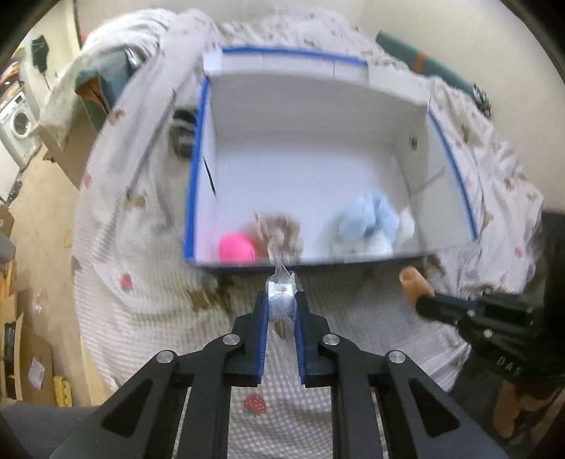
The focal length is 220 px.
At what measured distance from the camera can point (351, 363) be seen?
66mm

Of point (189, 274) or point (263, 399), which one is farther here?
point (189, 274)

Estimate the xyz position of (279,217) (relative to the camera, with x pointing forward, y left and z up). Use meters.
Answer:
(0.279, 0.001, 0.029)

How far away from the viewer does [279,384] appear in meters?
0.186

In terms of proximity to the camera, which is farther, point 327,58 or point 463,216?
point 327,58

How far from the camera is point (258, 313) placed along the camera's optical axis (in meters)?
0.098

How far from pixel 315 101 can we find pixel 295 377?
34.9cm

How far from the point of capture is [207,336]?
0.219 m

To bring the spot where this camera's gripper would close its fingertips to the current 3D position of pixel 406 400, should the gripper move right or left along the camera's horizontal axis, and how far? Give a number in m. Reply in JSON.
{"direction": "right", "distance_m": 0.037}

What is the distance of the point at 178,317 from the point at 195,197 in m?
0.150

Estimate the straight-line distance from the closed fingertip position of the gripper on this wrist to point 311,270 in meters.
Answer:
0.150

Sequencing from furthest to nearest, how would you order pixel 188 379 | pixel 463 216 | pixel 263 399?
pixel 463 216 → pixel 263 399 → pixel 188 379

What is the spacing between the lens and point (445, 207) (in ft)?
0.838

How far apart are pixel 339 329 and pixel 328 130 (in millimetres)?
303

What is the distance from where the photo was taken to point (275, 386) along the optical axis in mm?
184

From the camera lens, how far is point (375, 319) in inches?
9.67

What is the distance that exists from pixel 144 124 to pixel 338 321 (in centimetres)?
48.4

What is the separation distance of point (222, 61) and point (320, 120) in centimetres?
27.4

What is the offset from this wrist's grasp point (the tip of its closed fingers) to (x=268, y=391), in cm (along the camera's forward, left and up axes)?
(5.0, 1.1, -11.7)

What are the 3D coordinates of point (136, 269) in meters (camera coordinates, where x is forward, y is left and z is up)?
(0.246, 0.194, -0.040)

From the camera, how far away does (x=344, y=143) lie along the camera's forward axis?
1.124 feet

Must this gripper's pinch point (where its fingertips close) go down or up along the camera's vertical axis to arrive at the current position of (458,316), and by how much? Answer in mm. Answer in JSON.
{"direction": "down", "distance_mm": 20}

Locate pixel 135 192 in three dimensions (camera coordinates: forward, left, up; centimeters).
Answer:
(29.3, 23.8, 7.9)

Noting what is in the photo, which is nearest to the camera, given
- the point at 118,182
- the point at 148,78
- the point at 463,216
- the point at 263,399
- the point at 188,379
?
the point at 188,379

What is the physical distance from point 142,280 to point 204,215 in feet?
0.444

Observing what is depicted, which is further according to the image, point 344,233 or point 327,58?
point 327,58

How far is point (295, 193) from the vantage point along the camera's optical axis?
0.307 metres
